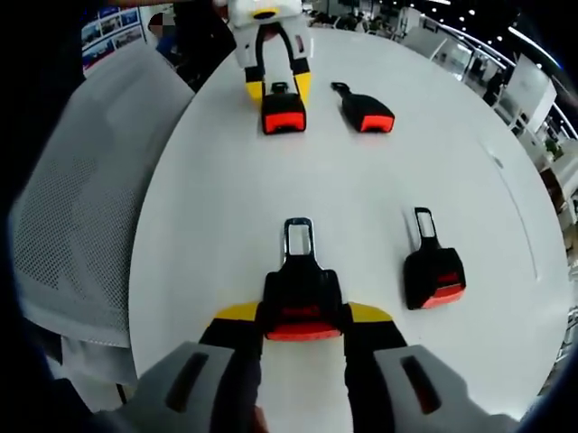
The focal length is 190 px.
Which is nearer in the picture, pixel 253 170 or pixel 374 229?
pixel 374 229

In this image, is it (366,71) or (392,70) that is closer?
(366,71)

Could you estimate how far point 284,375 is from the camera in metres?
0.105

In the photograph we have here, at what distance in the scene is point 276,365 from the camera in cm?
10.9

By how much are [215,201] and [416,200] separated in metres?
0.201

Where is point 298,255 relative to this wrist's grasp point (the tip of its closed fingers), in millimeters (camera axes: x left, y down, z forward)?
(2, -36, 12)

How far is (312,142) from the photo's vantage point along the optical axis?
0.662ft

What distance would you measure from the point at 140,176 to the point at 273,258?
0.228m

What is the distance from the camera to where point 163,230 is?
158 millimetres

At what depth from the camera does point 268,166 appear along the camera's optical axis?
0.614 ft

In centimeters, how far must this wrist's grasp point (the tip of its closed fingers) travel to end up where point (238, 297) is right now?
4.8

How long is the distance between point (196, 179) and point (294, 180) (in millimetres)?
107

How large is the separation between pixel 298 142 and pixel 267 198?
79mm

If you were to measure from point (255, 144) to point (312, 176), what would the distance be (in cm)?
8.0

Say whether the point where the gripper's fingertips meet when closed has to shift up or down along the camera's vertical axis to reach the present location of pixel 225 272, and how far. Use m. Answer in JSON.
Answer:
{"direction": "up", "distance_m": 0.020}

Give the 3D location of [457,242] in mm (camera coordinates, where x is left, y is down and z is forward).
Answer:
(-169, 23, 147)

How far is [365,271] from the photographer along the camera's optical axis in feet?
0.460

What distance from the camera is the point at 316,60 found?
0.356 meters

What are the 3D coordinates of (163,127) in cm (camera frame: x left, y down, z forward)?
(22.2, -15.7, 23.8)

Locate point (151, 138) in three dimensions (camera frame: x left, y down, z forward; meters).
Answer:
(0.225, -0.128, 0.215)

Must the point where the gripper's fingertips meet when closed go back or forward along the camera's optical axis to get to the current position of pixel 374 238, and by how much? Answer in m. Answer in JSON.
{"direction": "forward", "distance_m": 0.026}

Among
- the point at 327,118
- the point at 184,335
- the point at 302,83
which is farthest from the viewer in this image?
the point at 327,118

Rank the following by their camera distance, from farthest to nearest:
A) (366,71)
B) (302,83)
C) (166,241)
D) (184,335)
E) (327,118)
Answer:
(366,71), (327,118), (302,83), (166,241), (184,335)

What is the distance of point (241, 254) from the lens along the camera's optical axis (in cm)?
14.8

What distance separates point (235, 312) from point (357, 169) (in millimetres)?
169

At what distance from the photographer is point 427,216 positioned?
0.523 ft
